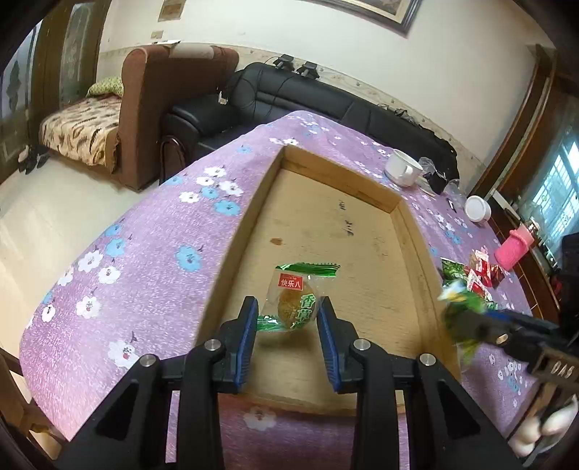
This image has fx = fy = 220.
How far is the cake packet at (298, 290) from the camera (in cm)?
11.6
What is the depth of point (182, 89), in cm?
97.1
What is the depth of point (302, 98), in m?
1.243
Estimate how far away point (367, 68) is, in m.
1.174
